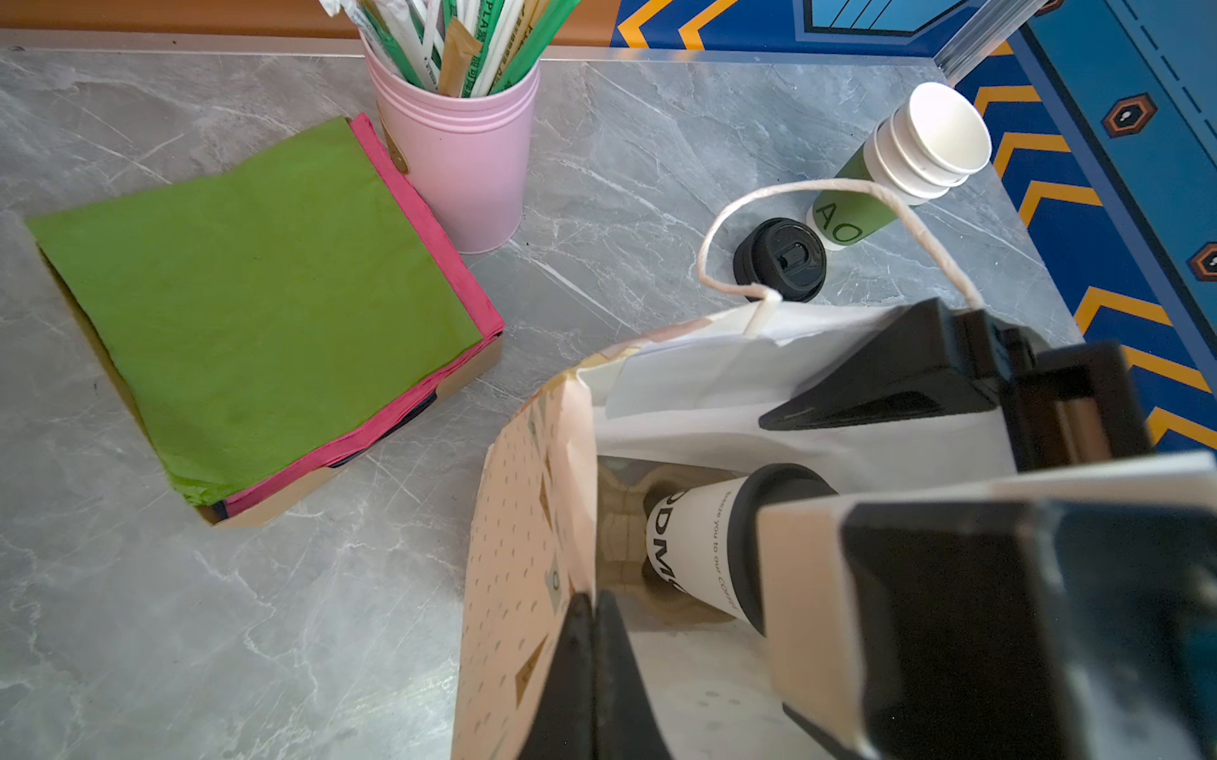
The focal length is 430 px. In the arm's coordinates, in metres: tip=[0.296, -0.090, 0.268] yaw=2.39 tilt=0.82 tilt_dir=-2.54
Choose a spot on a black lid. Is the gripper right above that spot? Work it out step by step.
Black lid: at (779, 254)
Where the gripper would land: (514, 554)
Offset right in the image ≈ 0.243 m
Offset up in the image ≈ 0.256 m
Image right, in the arm's axes = (cos(yaw), sin(yaw)) = (cos(2.39), sin(2.39)) = (-0.731, 0.683)
Image up, in the arm's axes = (-sin(yaw), cos(yaw)) = (-0.683, -0.731)
Move = offset right · image right + offset up · image up = 0.243 · (-0.731, 0.683) + 0.256 · (-0.683, -0.731) = (-0.352, -0.021) m
Target = tip + move = (0.296, -0.090) + (-0.352, -0.021) = (-0.056, -0.111) m
Distance to move = √((-0.352)² + (-0.021)²) = 0.353 m
Lined up (within 0.02 m)? 0.353 ≥ 0.02, so no
